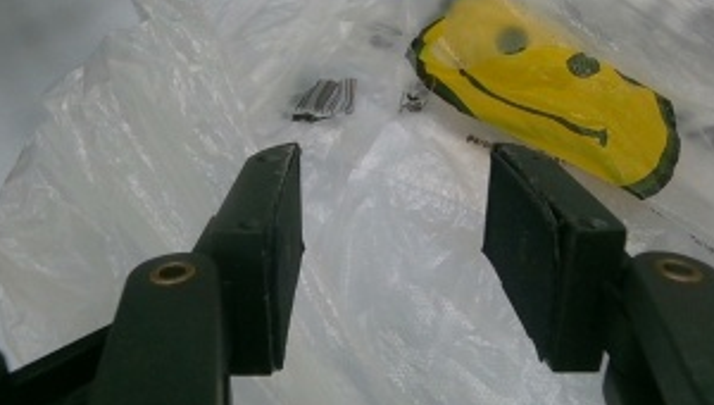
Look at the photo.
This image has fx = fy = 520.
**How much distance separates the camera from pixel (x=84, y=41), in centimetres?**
It's about 31.5 cm away.

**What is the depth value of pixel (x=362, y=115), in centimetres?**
About 23.3 cm.

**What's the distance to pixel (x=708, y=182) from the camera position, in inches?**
It's about 7.2 in away.

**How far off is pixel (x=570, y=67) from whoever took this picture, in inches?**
It's roughly 7.2 in from the lens.

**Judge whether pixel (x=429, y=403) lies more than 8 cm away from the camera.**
Yes.

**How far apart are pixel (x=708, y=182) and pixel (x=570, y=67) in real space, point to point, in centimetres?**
Approximately 6.5 cm.

